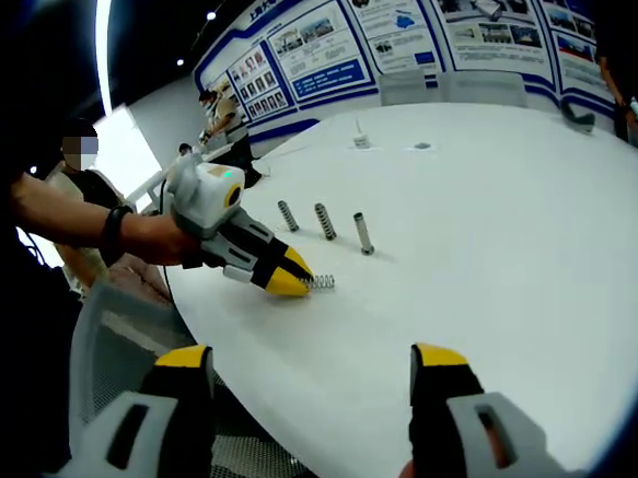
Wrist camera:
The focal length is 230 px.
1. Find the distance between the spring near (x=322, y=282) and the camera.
Roughly 27.1 cm.
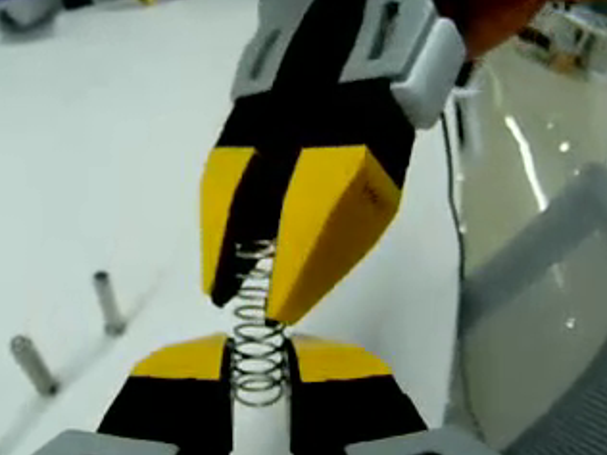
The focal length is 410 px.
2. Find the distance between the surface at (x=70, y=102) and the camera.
Roughly 52.3 cm.
